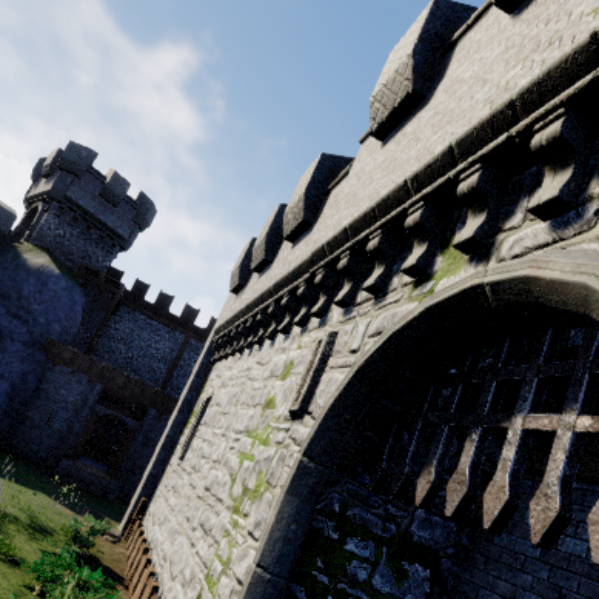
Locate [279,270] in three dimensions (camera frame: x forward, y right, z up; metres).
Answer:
(12.69, -0.59, 0.71)

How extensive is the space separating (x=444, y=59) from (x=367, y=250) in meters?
3.34

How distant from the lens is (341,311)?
27.6 feet

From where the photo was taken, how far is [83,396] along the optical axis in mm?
23865

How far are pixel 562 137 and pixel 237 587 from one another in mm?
6472

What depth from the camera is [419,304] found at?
5539mm

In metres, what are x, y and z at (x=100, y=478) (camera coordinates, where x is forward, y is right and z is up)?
(21.71, -9.44, -8.46)

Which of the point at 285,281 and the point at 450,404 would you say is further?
the point at 285,281

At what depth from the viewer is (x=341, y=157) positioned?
12.3 meters

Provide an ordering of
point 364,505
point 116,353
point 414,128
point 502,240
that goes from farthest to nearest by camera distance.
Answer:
point 116,353 → point 414,128 → point 364,505 → point 502,240

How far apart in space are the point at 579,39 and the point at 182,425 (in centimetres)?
1629

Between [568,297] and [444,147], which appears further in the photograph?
[444,147]

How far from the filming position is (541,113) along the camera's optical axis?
4.93 meters

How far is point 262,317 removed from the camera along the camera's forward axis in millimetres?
12830

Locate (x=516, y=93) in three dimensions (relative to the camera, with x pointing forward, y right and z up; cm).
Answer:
(528, 205, 197)

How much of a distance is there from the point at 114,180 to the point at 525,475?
29417mm

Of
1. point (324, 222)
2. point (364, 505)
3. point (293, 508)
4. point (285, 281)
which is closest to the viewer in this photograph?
point (293, 508)

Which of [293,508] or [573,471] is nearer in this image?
[573,471]

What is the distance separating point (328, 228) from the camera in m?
9.87

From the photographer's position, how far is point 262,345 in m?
12.6

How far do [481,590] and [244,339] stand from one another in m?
9.46

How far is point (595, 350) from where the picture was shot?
173 inches

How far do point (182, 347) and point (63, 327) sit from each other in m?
9.33
